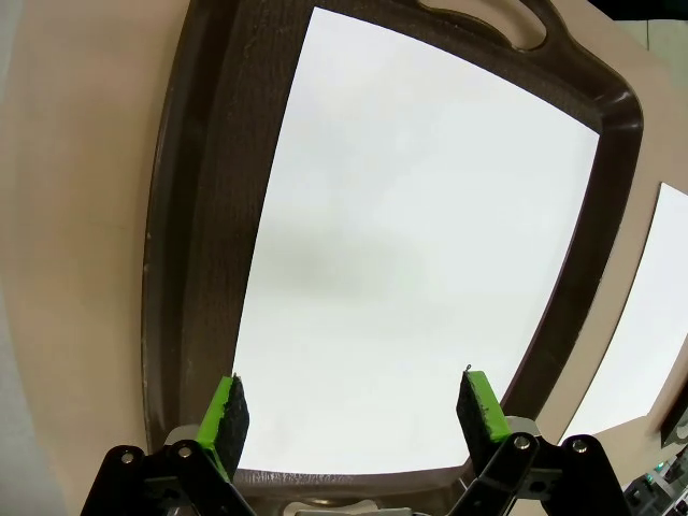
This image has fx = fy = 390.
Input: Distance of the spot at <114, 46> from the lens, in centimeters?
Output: Roughly 15.3 centimeters from the viewpoint.
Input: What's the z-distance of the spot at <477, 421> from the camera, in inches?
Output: It's about 4.3 inches away.
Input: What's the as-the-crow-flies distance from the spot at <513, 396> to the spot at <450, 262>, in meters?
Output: Close to 0.145 meters.
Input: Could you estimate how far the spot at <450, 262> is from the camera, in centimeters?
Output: 23.0 centimeters from the camera.
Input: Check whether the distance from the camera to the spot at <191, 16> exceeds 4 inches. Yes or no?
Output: Yes.
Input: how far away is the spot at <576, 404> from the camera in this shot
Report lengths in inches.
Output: 13.2 inches from the camera.
